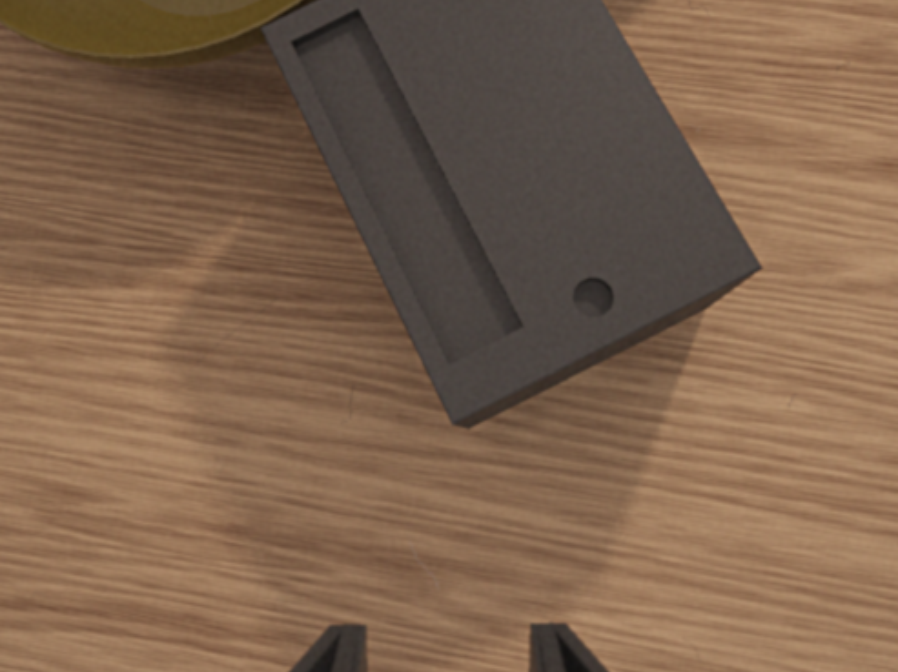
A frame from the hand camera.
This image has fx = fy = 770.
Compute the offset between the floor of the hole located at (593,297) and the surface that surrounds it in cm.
0.4cm.

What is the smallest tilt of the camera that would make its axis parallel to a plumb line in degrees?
10 degrees.

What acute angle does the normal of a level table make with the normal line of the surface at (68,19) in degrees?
41 degrees.

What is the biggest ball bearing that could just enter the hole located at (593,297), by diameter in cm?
1.0cm.

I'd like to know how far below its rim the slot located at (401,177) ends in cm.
0.3cm.

